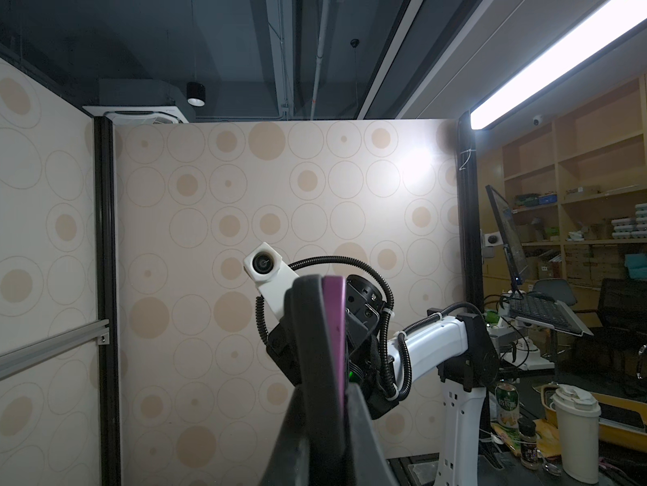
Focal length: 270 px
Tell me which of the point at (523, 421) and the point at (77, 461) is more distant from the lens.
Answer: The point at (523, 421)
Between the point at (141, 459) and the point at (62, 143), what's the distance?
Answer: ~770 mm
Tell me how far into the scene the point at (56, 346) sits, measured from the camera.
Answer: ~556 mm
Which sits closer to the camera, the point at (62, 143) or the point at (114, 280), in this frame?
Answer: The point at (62, 143)
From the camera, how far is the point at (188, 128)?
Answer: ~760 mm
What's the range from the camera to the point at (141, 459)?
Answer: ~723 mm
